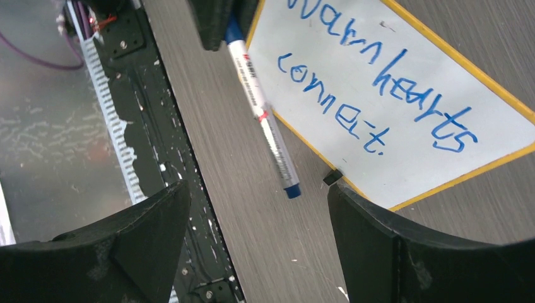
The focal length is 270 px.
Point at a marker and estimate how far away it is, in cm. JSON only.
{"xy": [260, 107], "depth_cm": 16.2}
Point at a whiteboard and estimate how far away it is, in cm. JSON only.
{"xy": [409, 123], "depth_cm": 28.5}
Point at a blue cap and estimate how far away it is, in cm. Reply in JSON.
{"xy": [292, 190], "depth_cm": 16.3}
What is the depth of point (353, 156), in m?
0.36
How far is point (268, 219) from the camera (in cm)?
43.4
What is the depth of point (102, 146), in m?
0.47
